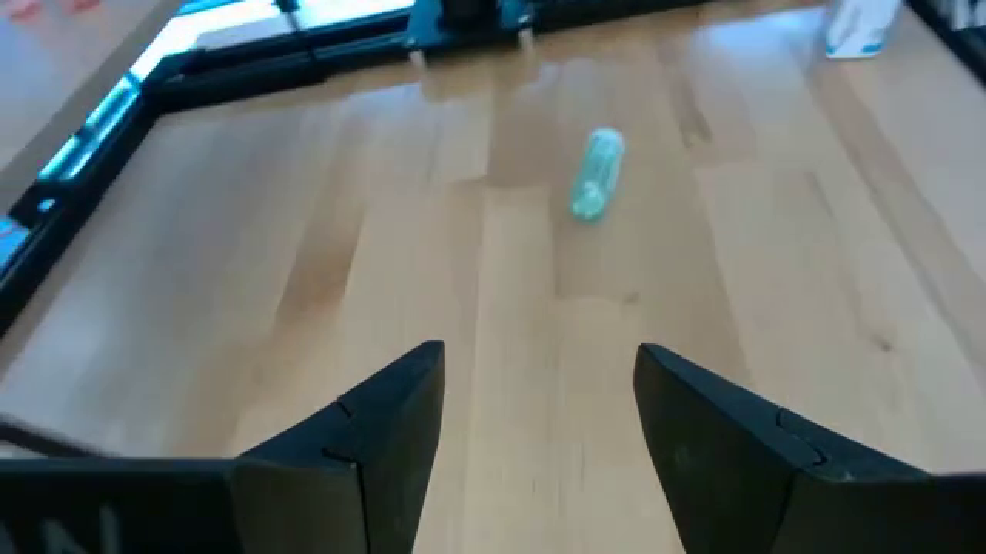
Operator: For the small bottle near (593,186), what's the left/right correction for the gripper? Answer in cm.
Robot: 5.1 cm right.
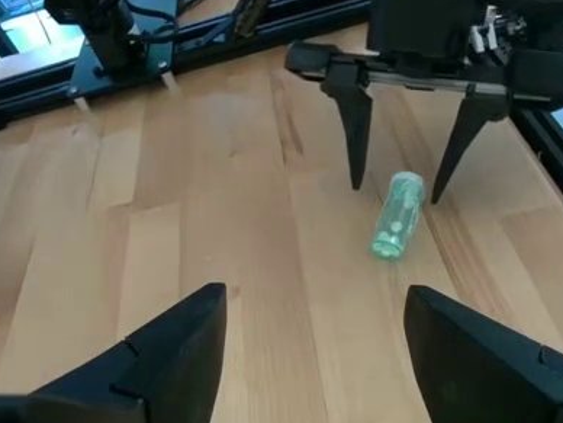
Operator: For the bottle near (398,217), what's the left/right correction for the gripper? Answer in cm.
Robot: 7.4 cm right.
